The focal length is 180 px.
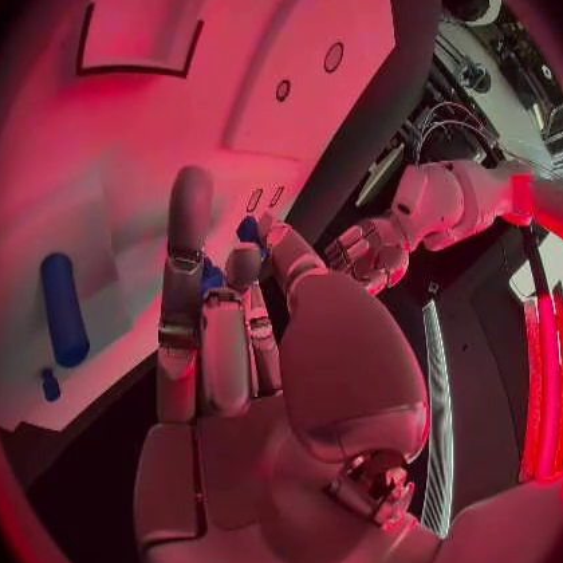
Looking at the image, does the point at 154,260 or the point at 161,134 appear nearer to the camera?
the point at 161,134

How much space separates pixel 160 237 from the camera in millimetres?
108

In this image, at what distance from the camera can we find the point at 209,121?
0.083 m

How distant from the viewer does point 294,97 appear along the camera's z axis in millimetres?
103

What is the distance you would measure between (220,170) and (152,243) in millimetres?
61

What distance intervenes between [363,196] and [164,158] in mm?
1612

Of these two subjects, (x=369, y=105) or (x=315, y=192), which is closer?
(x=369, y=105)

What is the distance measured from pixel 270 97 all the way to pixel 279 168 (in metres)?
0.071

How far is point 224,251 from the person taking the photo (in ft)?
0.632

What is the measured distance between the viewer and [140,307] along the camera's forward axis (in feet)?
0.436

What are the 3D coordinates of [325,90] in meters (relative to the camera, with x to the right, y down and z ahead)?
(0.035, -0.128, 0.117)

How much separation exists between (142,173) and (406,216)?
263 millimetres

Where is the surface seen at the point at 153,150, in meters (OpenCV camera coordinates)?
(-0.064, -0.052, 0.069)

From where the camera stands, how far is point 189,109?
6.9 cm

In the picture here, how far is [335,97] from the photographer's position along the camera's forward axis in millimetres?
133

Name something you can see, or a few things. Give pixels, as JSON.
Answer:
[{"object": "blue cylinder", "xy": [65, 308]}]

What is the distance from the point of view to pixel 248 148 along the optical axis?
11.1 cm

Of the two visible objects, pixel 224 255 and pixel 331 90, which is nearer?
pixel 331 90
